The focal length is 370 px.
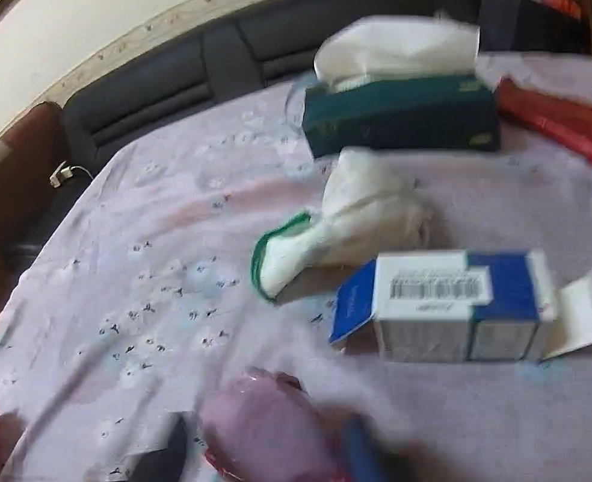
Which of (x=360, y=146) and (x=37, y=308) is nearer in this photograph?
(x=360, y=146)

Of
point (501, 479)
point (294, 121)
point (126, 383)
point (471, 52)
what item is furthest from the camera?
point (294, 121)

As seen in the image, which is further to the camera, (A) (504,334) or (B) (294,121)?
(B) (294,121)

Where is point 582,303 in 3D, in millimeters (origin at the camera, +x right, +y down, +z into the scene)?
(128, 18, 126)

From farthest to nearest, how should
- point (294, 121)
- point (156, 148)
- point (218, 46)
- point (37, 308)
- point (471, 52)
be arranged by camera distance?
point (218, 46)
point (156, 148)
point (294, 121)
point (37, 308)
point (471, 52)

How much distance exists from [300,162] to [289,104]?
6.58 inches

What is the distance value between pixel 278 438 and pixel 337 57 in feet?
0.906

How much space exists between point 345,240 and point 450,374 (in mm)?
78

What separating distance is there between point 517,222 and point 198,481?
0.217m

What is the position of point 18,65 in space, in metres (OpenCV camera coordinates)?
(-1.423, -1.074, 1.423)

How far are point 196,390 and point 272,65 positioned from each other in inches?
48.79

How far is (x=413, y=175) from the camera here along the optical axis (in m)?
0.226

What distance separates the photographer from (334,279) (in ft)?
0.662

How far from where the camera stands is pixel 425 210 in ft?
0.609

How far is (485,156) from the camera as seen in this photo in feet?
0.751

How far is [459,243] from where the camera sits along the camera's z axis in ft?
0.619

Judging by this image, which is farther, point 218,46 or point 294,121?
point 218,46

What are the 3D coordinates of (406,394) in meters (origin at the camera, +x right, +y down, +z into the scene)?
(0.048, 0.063, 0.142)

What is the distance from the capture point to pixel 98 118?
1425 mm

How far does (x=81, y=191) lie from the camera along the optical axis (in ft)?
4.733

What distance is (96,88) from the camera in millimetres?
1405

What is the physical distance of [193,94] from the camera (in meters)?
1.292

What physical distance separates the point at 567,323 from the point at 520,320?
0.037m
